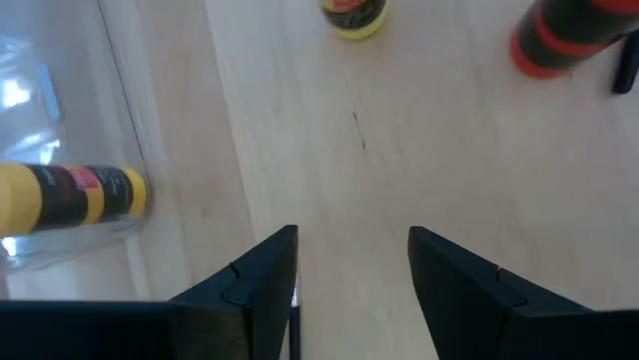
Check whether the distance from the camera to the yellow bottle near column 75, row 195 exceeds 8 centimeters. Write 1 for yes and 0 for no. 1
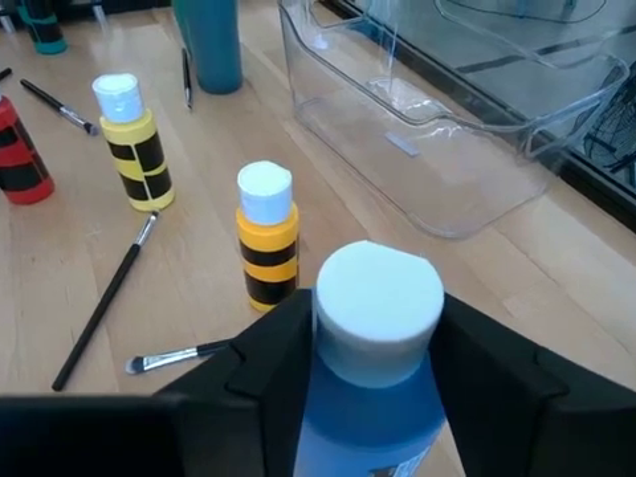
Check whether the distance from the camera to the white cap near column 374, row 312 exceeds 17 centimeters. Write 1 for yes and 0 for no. 0
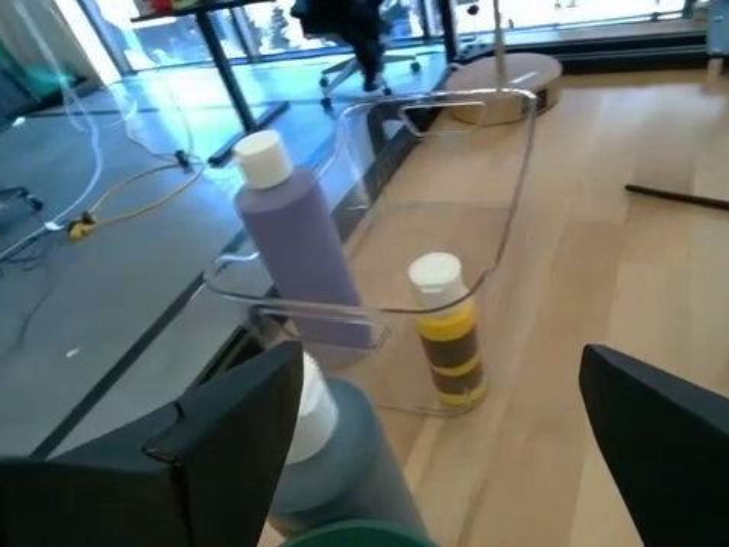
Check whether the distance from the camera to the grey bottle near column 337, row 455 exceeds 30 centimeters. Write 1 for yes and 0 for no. 0
